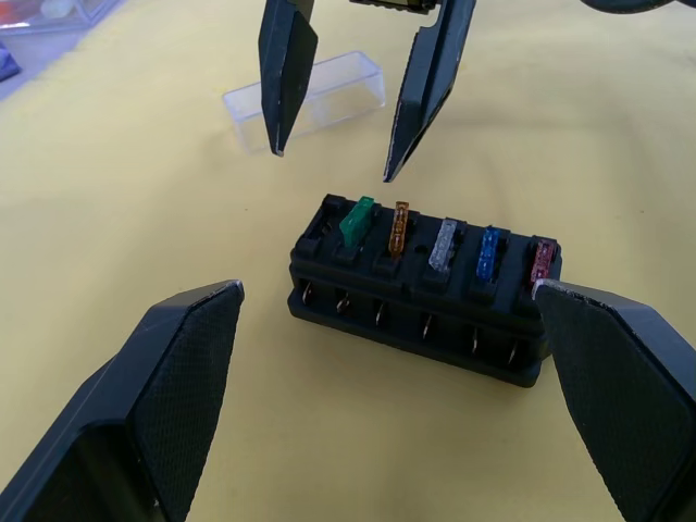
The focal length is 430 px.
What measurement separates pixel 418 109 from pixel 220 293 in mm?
98

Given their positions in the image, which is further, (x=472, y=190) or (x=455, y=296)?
(x=472, y=190)

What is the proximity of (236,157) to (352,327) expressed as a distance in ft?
0.45

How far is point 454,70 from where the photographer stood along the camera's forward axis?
5.57 inches

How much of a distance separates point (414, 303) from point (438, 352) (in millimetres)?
21

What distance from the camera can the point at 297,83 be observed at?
16.4 centimetres

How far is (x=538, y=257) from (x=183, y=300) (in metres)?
0.11

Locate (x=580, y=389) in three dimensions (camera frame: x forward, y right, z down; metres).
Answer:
(0.082, 0.046, 0.026)

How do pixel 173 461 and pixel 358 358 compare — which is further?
pixel 358 358

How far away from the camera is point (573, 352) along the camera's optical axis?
0.280 feet

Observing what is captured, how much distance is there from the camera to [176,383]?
0.217 feet

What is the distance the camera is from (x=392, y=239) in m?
0.15

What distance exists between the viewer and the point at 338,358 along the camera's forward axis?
16.3cm

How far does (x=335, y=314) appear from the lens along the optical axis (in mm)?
168

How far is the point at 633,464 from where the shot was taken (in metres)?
0.07

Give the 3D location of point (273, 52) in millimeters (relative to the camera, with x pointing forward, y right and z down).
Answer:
(155, -26, -74)

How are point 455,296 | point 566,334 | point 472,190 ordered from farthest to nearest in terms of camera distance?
1. point 472,190
2. point 455,296
3. point 566,334

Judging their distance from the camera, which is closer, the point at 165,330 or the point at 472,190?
the point at 165,330

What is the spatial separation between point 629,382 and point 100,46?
1.604 feet

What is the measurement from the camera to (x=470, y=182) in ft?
0.69

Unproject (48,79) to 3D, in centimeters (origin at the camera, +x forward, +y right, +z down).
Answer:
(36.7, -25.8, -15.1)

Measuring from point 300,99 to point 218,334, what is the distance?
0.12 metres

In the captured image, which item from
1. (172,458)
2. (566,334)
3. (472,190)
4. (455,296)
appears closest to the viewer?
(172,458)
